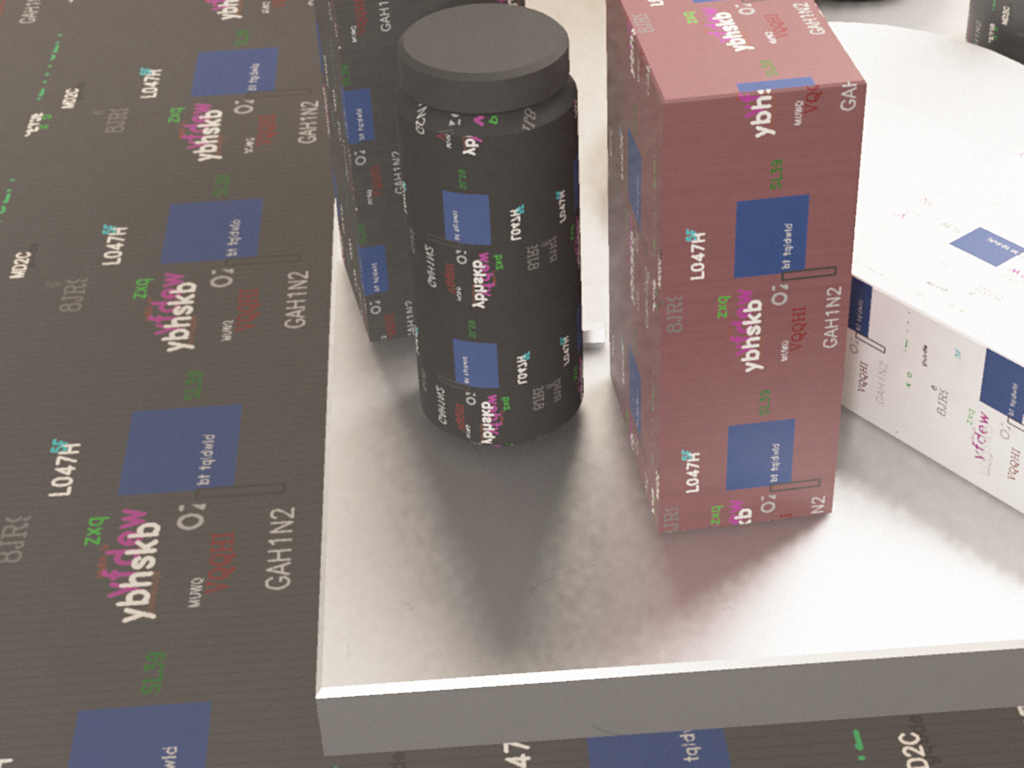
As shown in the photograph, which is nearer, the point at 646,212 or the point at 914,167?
the point at 646,212

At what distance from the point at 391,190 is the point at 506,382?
0.094 metres

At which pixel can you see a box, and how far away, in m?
[730,251], 0.551 m

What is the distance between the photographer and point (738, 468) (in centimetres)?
60.1

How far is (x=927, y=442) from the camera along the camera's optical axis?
25.10 inches

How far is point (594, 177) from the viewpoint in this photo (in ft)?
2.659

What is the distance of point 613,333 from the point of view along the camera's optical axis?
2.186 ft

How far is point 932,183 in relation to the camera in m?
0.786

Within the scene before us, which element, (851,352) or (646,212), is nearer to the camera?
(646,212)

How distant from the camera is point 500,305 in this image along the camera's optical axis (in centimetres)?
61.3

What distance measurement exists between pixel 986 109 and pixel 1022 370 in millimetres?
270

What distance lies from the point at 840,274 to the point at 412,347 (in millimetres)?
204

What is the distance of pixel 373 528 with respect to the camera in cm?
62.2

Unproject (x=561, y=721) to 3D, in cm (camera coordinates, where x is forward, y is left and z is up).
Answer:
(57.4, -1.6, -10.6)

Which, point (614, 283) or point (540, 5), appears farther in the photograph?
point (540, 5)

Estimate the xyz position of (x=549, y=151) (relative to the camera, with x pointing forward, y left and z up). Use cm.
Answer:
(58.8, -1.2, 7.5)

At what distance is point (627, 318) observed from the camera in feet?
2.063

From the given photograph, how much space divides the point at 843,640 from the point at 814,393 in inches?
3.11
